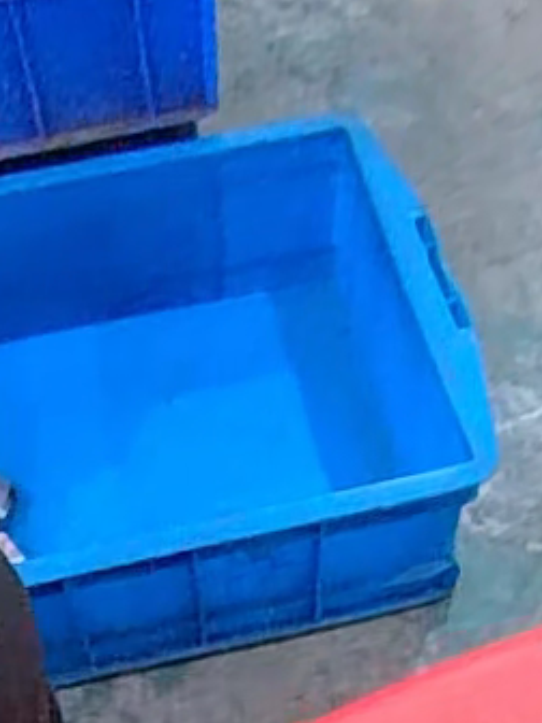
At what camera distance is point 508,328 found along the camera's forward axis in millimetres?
940

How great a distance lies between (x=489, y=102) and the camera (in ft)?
3.652

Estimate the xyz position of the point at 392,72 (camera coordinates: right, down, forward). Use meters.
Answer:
(0.107, -0.254, 1.135)

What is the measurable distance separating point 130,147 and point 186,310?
0.455ft

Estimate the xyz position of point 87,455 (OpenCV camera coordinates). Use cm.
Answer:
(-13.6, 6.9, 89.7)

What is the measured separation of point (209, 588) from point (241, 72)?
0.569m

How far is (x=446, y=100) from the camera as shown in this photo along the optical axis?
3.688 ft

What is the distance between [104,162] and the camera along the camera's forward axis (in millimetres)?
847

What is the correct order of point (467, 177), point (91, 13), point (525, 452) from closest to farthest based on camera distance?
point (91, 13), point (525, 452), point (467, 177)

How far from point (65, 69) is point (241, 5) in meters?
0.454

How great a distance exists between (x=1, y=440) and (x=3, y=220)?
15.9cm

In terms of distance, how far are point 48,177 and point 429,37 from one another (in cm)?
46.3

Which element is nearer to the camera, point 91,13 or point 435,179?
point 91,13

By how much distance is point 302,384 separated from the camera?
90.3cm

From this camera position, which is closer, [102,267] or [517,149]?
[102,267]

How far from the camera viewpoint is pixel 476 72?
3.712ft

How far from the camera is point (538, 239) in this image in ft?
3.320

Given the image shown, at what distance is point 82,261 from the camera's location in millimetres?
899

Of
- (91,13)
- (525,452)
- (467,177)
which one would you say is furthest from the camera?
(467,177)

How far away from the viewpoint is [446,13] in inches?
46.64

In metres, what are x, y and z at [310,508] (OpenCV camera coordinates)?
(0.022, 0.082, 0.674)

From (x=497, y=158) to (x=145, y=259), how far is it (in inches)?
13.69
